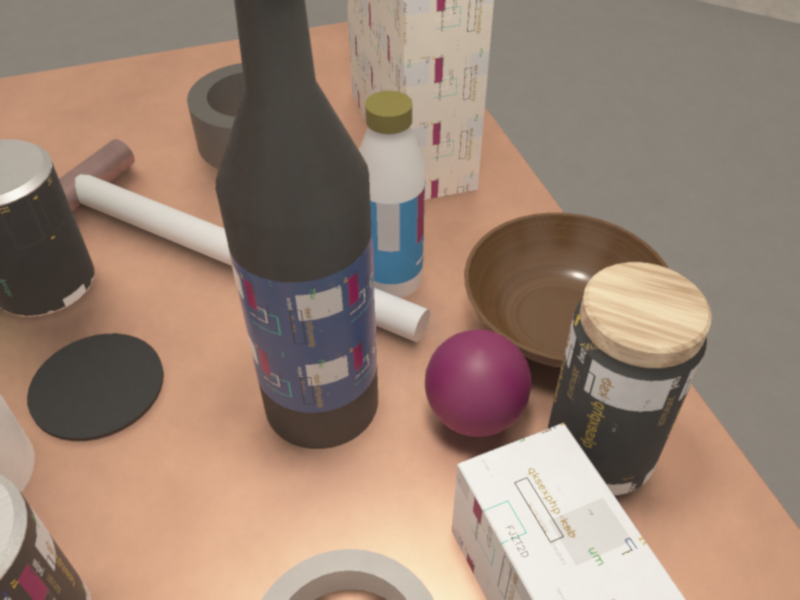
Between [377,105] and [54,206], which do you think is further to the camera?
[54,206]

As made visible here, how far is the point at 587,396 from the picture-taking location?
1.353 feet

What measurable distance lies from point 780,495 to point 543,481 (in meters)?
1.068

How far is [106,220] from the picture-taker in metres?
0.648

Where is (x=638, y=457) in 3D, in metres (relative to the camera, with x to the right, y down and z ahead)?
(0.134, 0.088, 0.436)

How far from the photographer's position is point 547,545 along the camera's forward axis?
0.370 metres

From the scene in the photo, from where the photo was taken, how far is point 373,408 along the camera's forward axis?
19.79 inches

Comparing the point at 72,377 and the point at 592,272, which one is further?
the point at 592,272

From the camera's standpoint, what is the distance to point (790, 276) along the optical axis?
5.343 ft

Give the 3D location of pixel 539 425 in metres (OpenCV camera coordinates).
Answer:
(0.091, 0.082, 0.506)

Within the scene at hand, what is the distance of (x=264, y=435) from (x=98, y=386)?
12.2 centimetres

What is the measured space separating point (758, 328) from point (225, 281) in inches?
49.42

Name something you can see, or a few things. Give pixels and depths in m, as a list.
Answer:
- bottle [395,192]: 0.512 m
- jar [630,368]: 0.385 m

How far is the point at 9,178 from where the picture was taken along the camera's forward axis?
0.509 m

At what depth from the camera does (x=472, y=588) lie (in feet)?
1.415

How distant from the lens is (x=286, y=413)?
0.472 metres

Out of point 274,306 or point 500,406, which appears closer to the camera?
point 274,306

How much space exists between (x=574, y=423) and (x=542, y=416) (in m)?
0.076
